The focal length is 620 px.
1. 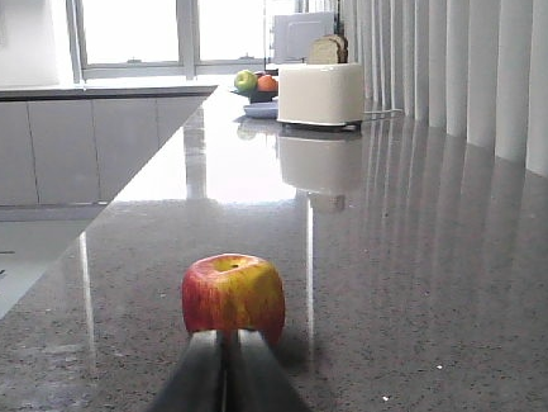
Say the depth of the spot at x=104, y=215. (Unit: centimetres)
87.7

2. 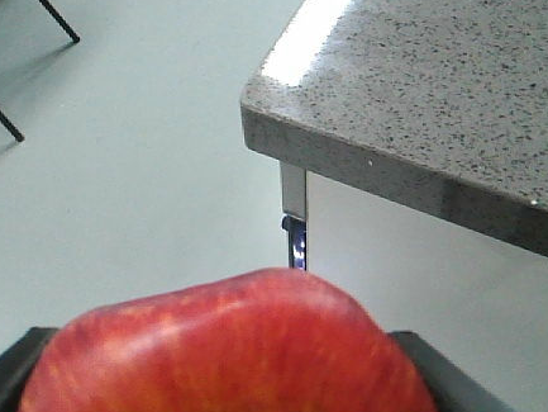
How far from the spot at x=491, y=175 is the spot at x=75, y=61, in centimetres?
149.4

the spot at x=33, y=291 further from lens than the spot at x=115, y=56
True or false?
false

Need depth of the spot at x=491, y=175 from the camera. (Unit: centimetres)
32.1

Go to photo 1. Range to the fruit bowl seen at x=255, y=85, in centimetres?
242.0

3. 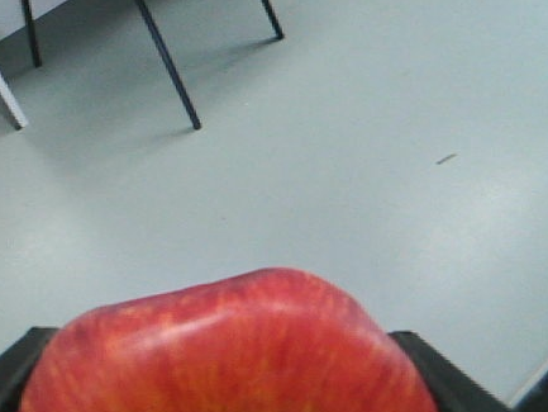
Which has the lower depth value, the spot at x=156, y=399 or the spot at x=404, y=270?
spot at x=156, y=399

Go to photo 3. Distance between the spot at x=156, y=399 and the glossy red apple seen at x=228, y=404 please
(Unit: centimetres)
0.9

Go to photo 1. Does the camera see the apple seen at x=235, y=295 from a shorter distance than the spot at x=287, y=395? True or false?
false

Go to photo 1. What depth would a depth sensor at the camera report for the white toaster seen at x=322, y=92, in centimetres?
161.4

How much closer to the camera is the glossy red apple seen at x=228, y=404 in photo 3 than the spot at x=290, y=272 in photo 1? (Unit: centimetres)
53.6

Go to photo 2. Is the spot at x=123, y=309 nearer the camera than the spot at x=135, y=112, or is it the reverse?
spot at x=123, y=309

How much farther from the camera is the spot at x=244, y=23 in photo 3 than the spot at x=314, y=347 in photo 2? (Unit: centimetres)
154.0

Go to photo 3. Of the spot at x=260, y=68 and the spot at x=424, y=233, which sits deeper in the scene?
spot at x=260, y=68

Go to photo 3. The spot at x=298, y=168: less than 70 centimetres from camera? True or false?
false

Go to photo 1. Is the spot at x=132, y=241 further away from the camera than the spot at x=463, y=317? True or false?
true

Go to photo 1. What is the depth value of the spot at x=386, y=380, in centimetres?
40.9

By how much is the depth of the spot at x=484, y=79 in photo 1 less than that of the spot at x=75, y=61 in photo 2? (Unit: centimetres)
32.9

